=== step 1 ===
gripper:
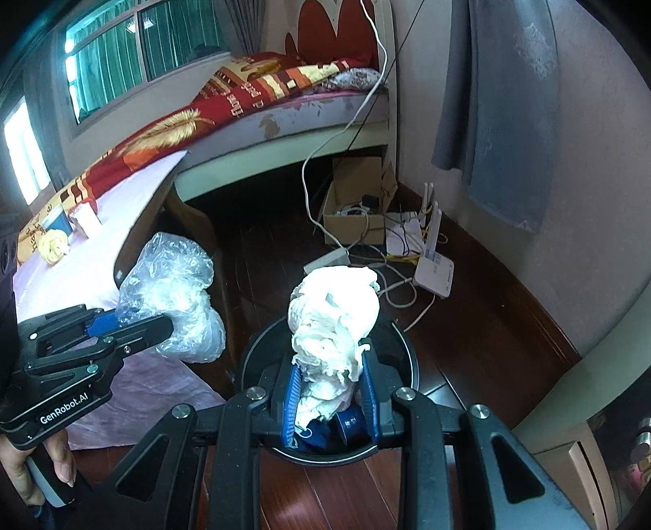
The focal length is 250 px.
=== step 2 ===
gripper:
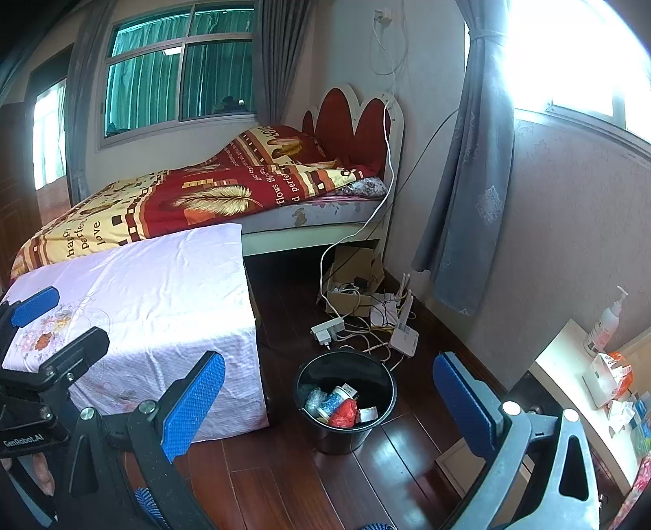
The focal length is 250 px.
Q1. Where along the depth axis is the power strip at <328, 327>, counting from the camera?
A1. 38.5in

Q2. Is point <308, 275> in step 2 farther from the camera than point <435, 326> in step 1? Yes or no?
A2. Yes

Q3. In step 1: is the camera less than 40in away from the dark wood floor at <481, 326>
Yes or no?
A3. Yes

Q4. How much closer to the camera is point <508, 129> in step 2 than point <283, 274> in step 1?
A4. 13.3in

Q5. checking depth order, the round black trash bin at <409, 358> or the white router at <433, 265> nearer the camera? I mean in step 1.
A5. The round black trash bin

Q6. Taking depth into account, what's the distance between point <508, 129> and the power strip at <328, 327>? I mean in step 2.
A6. 36.6in

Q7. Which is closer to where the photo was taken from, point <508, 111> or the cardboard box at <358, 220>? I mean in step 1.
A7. Point <508, 111>

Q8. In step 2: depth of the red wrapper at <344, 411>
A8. 21.2in

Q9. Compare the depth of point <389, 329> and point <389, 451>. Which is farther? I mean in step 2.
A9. Point <389, 329>

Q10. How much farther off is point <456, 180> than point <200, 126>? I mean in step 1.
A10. 5.1in

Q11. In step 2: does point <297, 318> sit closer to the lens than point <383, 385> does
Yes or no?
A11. No

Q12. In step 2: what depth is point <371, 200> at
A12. 42.7in

